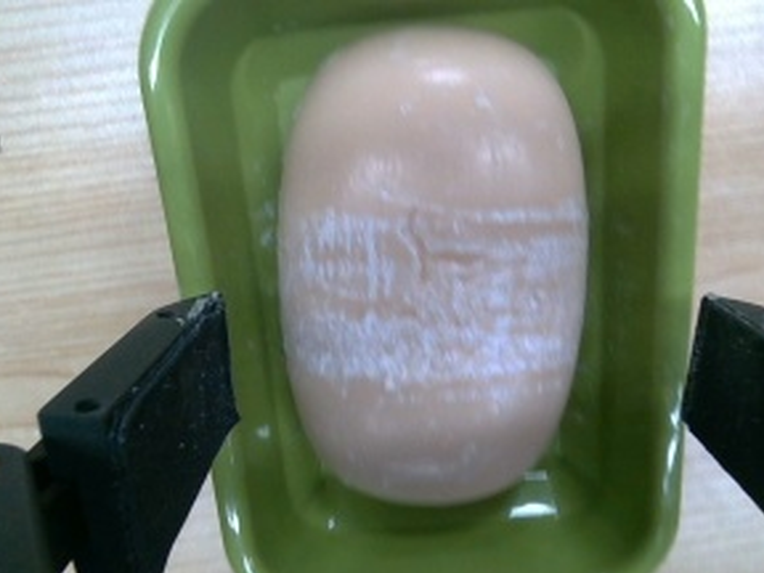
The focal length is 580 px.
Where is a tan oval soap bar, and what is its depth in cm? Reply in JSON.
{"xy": [433, 216], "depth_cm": 9.8}
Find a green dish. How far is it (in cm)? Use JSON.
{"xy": [340, 555], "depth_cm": 12.6}
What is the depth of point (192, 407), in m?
0.080
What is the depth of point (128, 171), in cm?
13.2
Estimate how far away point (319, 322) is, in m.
0.105
